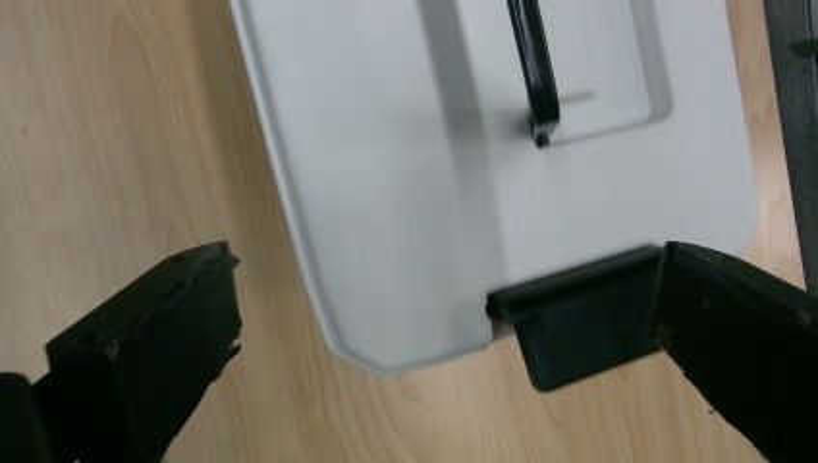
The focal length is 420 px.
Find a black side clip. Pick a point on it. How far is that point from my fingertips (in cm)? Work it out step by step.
Where the fingertips would meet: pixel (441, 255), depth ≈ 11.2 cm
Black side clip: pixel (575, 313), depth ≈ 13.7 cm
Forward = object depth - fingertip depth = 13.7 - 11.2 = 2.5 cm
Right of the fingertips ≈ 4.6 cm
Down from the fingertips ≈ 2.1 cm
Straight-line distance = sqrt(forward^2 + right^2 + down^2) = sqrt(2.5^2 + 4.6^2 + 2.1^2) = 5.6 cm
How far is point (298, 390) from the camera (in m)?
0.27
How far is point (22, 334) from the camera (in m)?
0.24
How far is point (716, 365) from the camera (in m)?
0.07
